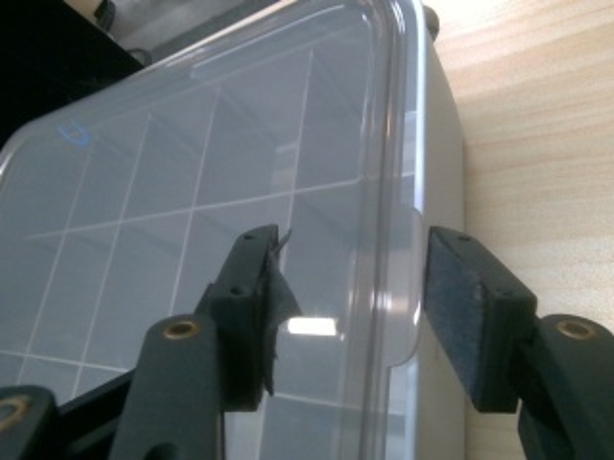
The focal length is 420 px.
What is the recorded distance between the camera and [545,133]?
16.7 cm

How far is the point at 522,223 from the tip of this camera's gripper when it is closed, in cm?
9.3

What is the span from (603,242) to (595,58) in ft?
0.246

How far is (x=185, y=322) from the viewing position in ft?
0.236

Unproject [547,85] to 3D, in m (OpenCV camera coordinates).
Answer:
(0.100, -0.060, 0.171)

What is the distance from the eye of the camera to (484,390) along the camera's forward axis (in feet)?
0.248

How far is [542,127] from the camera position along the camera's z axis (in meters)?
0.169

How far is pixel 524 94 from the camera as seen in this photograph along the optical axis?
176 millimetres

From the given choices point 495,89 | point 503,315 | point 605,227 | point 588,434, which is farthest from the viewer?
point 495,89

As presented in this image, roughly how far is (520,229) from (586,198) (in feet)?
0.082

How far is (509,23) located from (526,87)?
0.035 m

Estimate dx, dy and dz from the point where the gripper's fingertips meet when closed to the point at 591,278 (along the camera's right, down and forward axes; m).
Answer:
(0.091, 0.009, 0.034)

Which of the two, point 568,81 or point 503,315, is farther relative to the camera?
point 568,81

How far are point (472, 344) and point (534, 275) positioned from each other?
9.9 cm

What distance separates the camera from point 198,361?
0.062m

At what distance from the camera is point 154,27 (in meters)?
1.887

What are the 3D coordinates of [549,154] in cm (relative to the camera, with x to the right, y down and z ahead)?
(9.7, -3.0, 16.4)

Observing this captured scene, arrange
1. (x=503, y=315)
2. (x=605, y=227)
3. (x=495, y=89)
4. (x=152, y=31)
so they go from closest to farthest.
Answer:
(x=503, y=315)
(x=605, y=227)
(x=495, y=89)
(x=152, y=31)

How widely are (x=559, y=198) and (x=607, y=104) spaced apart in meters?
0.040

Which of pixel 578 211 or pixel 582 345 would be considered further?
pixel 578 211

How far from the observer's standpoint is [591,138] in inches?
6.16

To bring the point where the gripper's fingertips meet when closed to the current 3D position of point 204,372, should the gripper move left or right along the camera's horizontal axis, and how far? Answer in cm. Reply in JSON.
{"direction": "left", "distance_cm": 2.5}

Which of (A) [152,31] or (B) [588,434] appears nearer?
(B) [588,434]

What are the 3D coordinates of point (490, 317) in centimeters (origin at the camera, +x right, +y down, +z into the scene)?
(3.2, 1.5, 7.2)

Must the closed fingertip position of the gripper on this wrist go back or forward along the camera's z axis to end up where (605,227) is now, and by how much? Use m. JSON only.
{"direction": "forward", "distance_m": 0.035}

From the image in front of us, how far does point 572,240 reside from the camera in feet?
0.501
